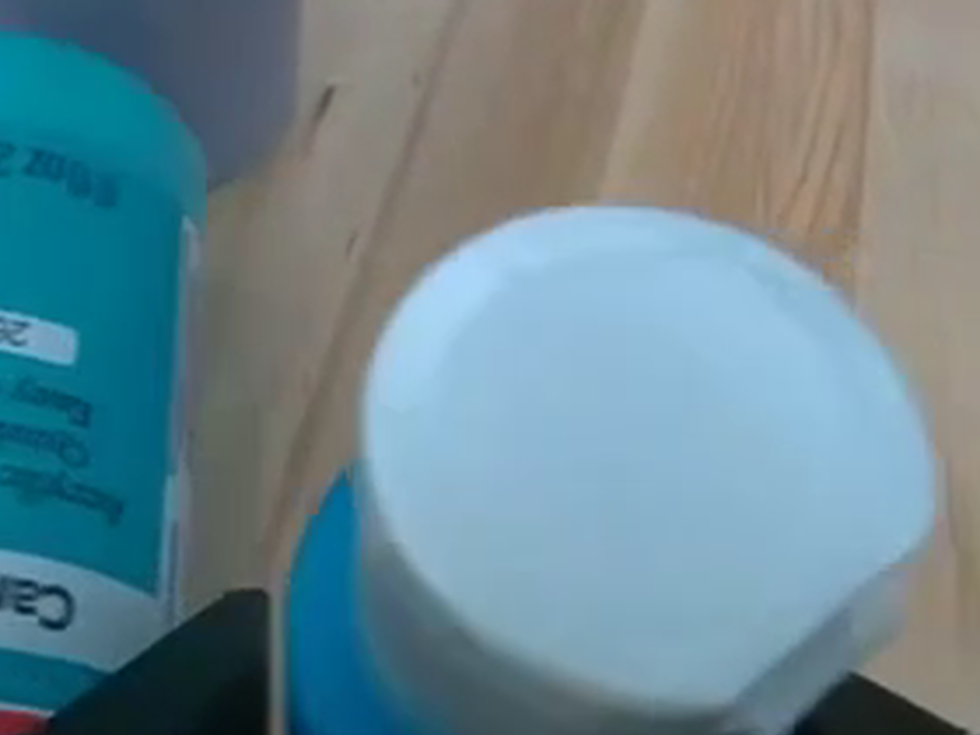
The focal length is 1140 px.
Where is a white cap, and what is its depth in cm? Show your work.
Position in the image: (649, 463)
Edges: (362, 500), (936, 500)
Size in the image = 936 - 362 = 574 px
True size ≈ 2.4 cm
Depth = focal length · true size / size in the image = 1140 · 2.4 / 574 = 4.8 cm
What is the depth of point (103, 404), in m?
0.11
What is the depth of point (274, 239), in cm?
18.0
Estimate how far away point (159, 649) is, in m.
0.09
